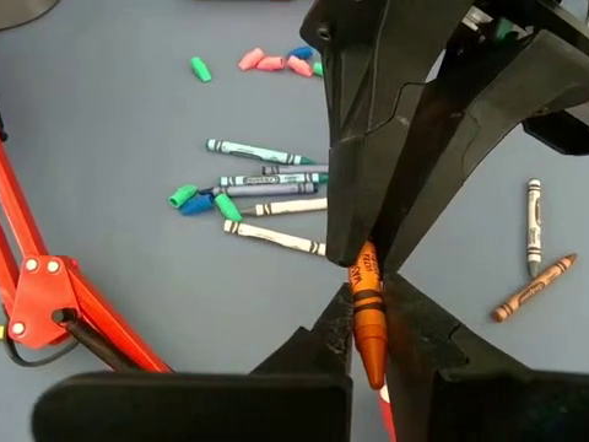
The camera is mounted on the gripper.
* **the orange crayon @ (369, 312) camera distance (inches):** 3.5
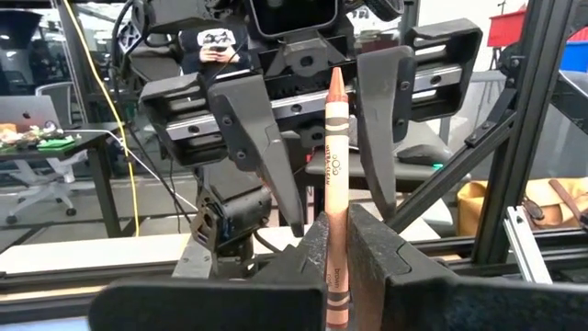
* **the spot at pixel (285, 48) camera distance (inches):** 6.4
